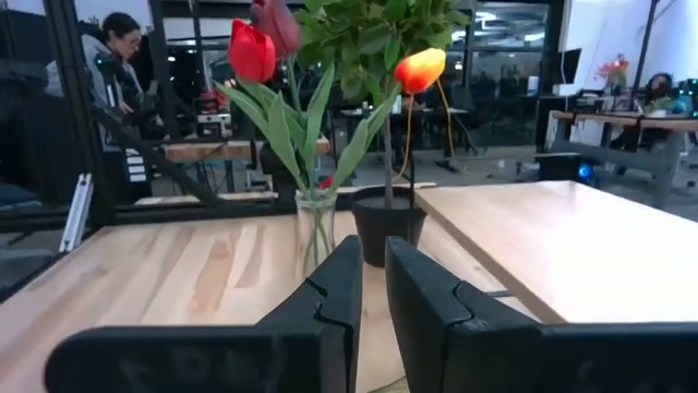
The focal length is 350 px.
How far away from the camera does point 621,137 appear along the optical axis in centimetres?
290.1

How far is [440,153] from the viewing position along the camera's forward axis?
4.789 m

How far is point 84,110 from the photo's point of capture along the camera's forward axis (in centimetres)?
63.7

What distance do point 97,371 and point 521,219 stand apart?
31.9 centimetres

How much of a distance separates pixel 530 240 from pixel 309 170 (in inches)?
8.30

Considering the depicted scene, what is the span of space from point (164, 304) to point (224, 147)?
1.299m

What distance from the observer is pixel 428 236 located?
639 millimetres

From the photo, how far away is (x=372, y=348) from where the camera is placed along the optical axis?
365 mm

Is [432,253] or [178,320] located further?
[432,253]

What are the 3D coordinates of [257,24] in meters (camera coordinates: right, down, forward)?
(-0.070, -0.132, 0.276)

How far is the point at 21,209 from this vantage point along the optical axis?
2.376 feet

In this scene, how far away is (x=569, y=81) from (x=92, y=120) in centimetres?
412.4

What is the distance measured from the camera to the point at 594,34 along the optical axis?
401.9 centimetres

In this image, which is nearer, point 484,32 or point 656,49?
point 656,49

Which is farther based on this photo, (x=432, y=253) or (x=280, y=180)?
(x=280, y=180)

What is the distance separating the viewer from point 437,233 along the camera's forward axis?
656 millimetres

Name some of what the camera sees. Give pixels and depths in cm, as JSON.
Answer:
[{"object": "person", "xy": [115, 44], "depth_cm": 192.9}]

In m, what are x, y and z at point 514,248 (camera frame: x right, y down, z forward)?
(0.118, 0.038, 0.251)
